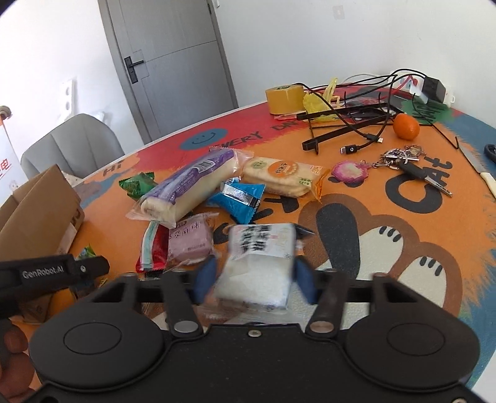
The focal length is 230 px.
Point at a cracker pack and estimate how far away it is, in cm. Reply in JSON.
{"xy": [282, 176], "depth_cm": 22.0}
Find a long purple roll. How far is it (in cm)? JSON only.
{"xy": [189, 189], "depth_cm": 20.2}
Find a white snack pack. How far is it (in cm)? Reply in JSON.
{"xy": [259, 263], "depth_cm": 12.7}
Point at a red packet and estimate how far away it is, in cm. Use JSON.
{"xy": [152, 248], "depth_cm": 19.0}
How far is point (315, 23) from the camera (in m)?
0.662
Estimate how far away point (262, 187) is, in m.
0.216
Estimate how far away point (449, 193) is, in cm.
17.8
